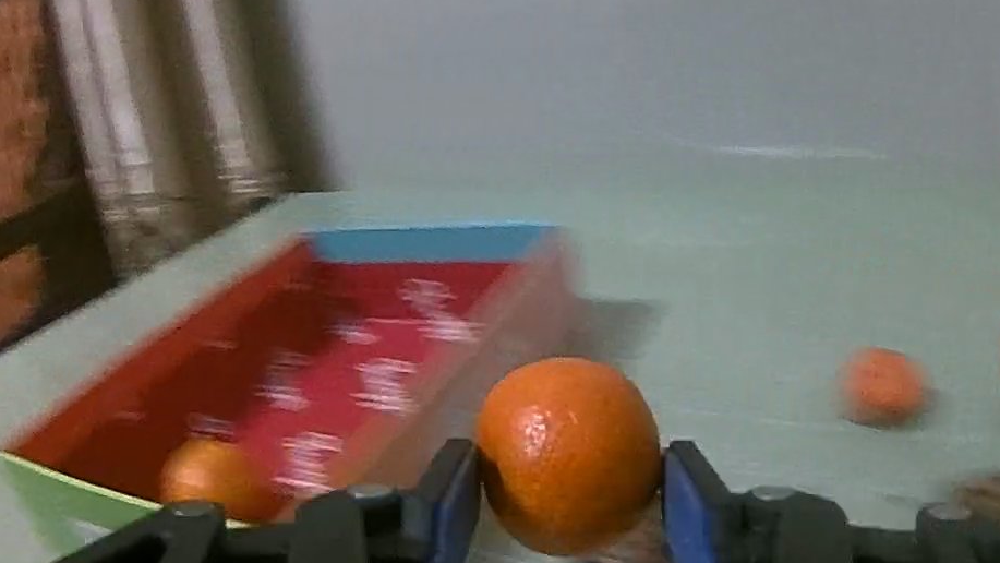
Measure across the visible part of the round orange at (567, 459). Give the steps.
Physical size ≈ 3.3 cm
Opposite edges: (565, 357), (569, 558)
Apparent size = sqrt((569 - 565)^2 + (558 - 357)^2) = 201 px
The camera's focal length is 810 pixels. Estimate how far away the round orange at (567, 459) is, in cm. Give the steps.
Distance = focal length * physical size / apparent size = 810 * 3.3 / 201 = 13.3 cm
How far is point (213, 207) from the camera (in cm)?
83.0
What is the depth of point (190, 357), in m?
0.37
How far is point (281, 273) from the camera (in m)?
0.44
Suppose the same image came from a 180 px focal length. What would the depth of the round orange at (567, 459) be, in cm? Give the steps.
Distance = focal length * physical size / apparent size = 180 * 3.3 / 201 = 3.0 cm
